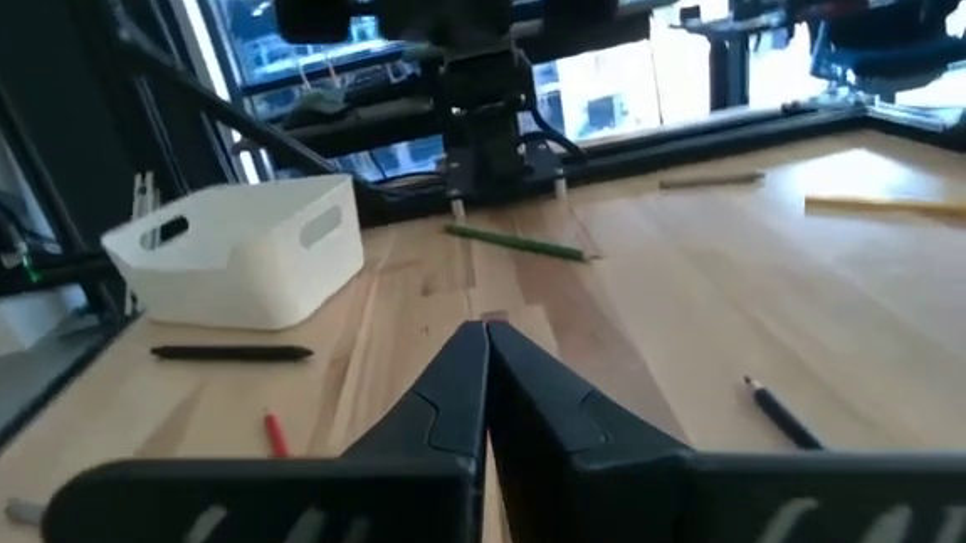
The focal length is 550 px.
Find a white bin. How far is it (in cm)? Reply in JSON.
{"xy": [266, 254], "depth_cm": 38.8}
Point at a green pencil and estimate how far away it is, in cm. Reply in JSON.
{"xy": [508, 241], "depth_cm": 47.1}
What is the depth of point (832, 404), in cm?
24.0
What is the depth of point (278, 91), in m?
3.490
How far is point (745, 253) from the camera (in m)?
0.375
